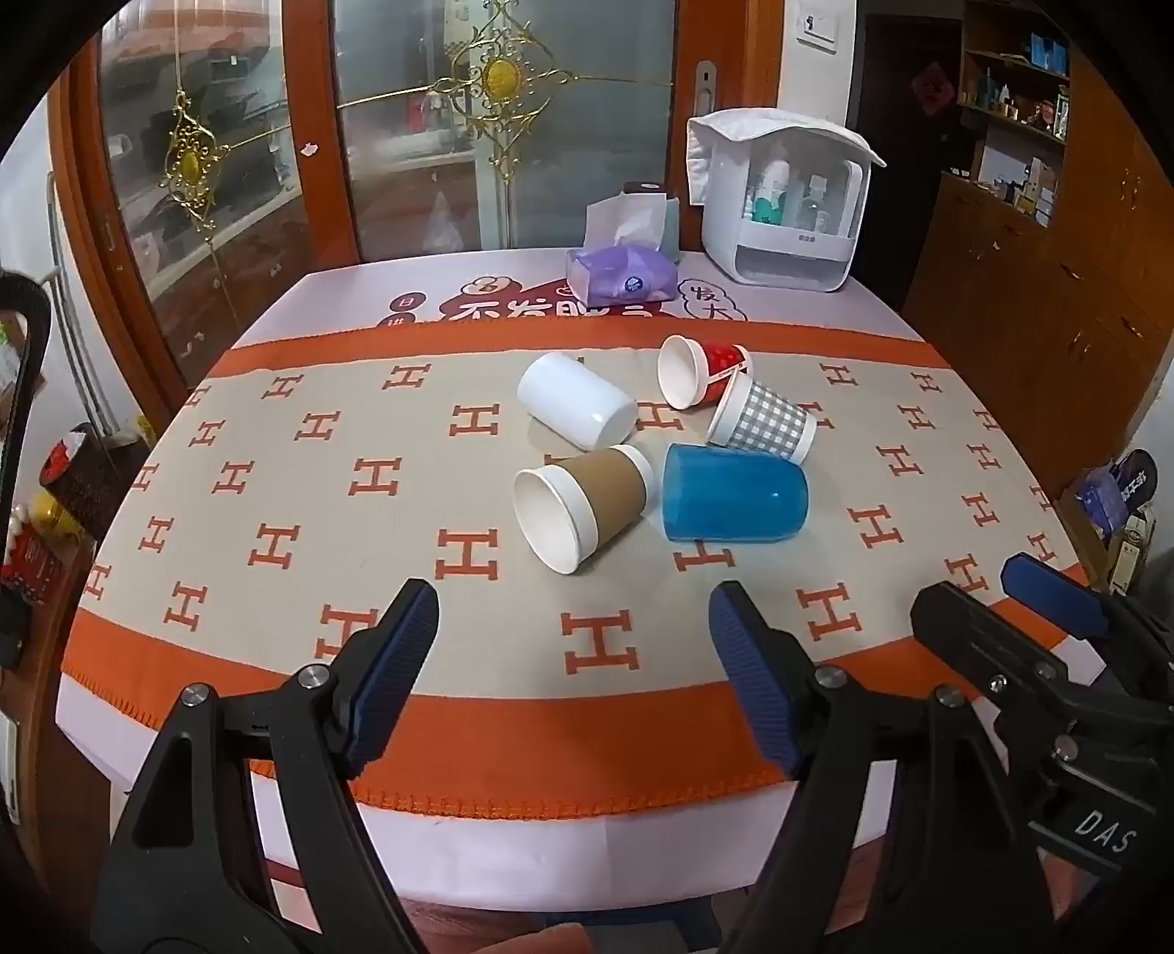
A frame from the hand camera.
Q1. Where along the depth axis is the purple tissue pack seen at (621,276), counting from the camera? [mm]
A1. 577 mm

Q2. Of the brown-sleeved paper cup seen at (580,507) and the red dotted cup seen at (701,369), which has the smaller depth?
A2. The brown-sleeved paper cup

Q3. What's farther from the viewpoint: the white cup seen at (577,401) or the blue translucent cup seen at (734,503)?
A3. The white cup

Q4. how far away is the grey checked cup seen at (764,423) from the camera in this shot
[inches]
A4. 14.1 in

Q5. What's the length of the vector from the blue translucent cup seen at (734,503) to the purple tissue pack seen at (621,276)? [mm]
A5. 396 mm

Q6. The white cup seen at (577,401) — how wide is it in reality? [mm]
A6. 61 mm

